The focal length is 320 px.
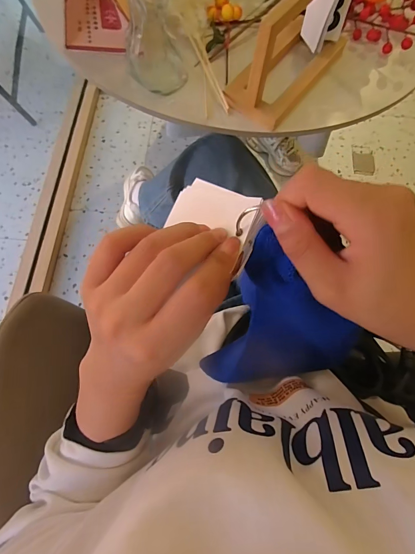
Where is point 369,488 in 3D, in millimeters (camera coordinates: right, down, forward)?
(88, 115, 170)

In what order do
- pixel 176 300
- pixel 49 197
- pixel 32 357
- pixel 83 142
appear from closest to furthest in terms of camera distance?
pixel 176 300, pixel 32 357, pixel 49 197, pixel 83 142

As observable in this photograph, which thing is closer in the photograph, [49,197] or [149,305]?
[149,305]

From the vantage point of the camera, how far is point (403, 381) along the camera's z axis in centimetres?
38.1

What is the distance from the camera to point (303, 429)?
222mm

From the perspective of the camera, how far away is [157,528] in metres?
0.161

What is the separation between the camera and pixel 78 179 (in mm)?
1248

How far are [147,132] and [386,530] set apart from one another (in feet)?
4.720

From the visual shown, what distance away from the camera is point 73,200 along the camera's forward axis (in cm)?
122.5

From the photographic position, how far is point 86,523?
0.698 ft

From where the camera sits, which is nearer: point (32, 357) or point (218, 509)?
point (218, 509)

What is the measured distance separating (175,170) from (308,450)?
47.3 centimetres

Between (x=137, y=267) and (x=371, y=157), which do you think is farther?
(x=371, y=157)

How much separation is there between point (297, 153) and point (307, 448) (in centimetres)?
120.7

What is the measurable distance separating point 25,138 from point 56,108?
0.212 metres

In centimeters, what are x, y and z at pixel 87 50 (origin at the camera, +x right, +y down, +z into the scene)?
(-17.2, -32.7, 48.0)

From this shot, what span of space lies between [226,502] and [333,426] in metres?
0.087

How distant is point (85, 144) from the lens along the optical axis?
1.309 meters

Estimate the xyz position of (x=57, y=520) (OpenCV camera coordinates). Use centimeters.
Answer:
(-10.5, 17.1, 22.5)

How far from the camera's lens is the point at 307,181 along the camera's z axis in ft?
0.503

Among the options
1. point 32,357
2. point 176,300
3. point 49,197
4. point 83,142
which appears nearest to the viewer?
point 176,300

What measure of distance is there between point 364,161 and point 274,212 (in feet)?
4.476

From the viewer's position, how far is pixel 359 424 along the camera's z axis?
0.202 metres
